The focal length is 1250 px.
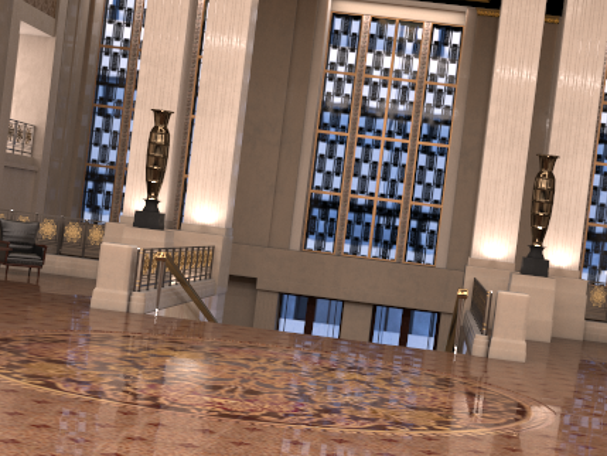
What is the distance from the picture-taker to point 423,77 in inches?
1084

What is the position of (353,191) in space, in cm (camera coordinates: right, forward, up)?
(111, 2770, 80)

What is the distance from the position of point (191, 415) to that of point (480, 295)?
8.97m

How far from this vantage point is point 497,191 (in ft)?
65.9

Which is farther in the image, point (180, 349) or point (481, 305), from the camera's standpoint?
point (481, 305)

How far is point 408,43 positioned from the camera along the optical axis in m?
27.6

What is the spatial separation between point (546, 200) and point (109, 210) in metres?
12.6

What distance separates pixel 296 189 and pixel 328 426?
18.9 m

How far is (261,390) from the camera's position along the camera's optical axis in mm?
9911

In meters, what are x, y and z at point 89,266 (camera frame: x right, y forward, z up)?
(-3.50, 20.65, -0.64)

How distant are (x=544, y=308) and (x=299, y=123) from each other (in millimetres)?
10144

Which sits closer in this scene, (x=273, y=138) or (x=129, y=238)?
(x=129, y=238)

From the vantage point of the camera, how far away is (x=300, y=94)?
89.3 feet

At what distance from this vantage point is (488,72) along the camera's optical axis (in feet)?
87.9

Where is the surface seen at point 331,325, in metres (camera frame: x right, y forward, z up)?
(0.63, 27.28, -2.13)

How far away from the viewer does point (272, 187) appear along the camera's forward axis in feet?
89.3

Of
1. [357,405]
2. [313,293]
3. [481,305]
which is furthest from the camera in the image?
[313,293]

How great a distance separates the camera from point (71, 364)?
1014cm

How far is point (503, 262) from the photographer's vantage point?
65.8 ft

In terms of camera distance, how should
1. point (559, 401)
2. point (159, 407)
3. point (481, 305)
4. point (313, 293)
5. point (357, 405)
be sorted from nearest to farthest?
point (159, 407)
point (357, 405)
point (559, 401)
point (481, 305)
point (313, 293)

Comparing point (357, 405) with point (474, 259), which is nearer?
point (357, 405)

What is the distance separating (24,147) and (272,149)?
5.22 meters

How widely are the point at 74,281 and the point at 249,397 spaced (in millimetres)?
10660
